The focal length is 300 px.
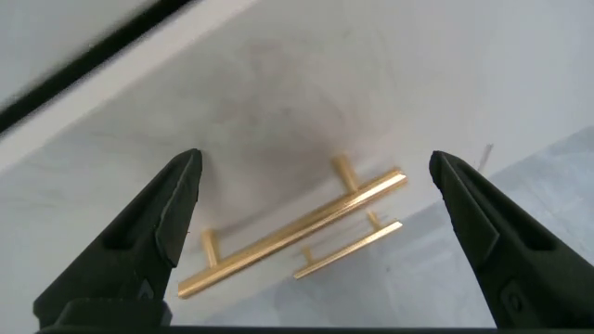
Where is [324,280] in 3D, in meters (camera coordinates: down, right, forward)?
(0.230, 0.059, 0.605)

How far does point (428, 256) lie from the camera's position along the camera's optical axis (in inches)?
21.59

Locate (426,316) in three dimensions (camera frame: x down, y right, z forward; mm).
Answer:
(260, 226, 516)

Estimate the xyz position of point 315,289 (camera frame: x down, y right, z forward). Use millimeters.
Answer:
(249, 40, 605)

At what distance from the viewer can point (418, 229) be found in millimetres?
572

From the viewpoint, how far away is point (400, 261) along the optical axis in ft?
1.85

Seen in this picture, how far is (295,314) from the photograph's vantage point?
606mm

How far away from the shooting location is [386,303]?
1.794 feet

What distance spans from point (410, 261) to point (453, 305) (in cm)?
9.6

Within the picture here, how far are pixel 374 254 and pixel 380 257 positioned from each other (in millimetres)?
11

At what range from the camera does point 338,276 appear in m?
0.60

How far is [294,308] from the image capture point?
611 mm

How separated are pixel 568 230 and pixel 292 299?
498 millimetres

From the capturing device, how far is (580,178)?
50.5 centimetres

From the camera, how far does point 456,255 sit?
1.742ft
